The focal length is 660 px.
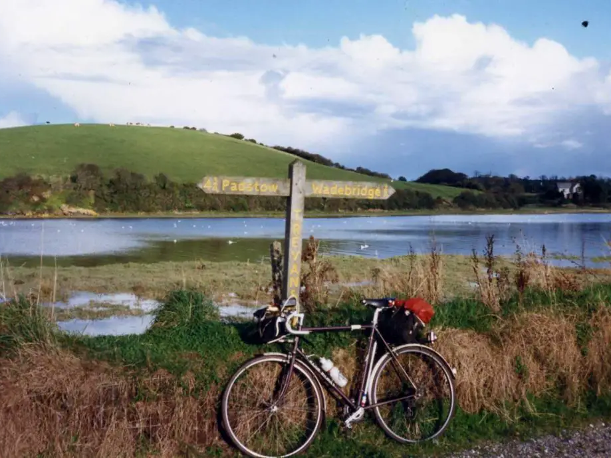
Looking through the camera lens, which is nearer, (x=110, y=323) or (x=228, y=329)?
(x=228, y=329)

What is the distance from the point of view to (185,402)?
5.69 m

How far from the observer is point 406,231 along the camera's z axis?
174 ft

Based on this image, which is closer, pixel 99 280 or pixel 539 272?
pixel 539 272

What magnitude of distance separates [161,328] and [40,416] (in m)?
1.54

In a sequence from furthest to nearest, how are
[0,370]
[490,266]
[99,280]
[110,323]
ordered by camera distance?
[99,280], [110,323], [490,266], [0,370]

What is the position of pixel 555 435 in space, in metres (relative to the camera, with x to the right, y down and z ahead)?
(2.46, 2.03, 6.50)

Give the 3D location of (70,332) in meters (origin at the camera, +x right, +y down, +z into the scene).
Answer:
(-2.36, 1.03, 6.68)

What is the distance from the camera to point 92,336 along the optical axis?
22.1ft

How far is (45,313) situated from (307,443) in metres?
2.86

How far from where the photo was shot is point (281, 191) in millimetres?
7160

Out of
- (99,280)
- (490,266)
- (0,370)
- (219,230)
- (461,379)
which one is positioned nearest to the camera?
(0,370)

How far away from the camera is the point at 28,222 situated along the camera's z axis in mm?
58561

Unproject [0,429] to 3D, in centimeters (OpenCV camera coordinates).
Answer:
(-242, 158, 528)

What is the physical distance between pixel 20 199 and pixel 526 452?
64.1m

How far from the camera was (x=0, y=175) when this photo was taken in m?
63.4

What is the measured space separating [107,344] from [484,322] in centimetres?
408

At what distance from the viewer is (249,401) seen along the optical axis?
19.1 feet

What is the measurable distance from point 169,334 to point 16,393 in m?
1.47

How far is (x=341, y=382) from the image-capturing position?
5965 millimetres

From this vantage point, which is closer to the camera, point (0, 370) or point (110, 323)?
point (0, 370)

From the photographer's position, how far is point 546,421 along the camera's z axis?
22.3ft

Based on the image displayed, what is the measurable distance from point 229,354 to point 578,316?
4.42 metres
